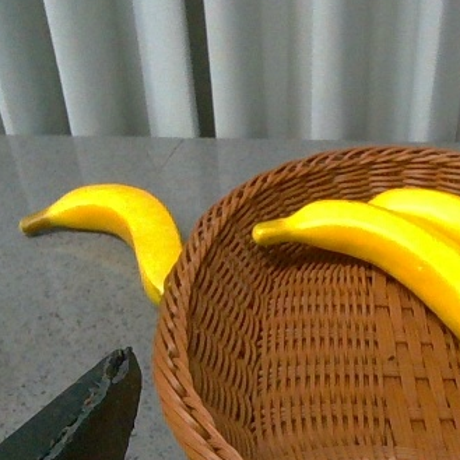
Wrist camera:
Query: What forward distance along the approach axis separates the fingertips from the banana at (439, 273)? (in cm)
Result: approximately 19.7 centimetres
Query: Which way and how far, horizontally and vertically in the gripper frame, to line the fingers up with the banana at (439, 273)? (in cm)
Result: 7.2 centimetres to the right / 11.4 centimetres down
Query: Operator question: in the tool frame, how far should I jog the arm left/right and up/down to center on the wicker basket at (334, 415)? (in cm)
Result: 0.7 centimetres to the right / 14.6 centimetres down
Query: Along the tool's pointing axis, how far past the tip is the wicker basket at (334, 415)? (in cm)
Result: approximately 11.8 centimetres
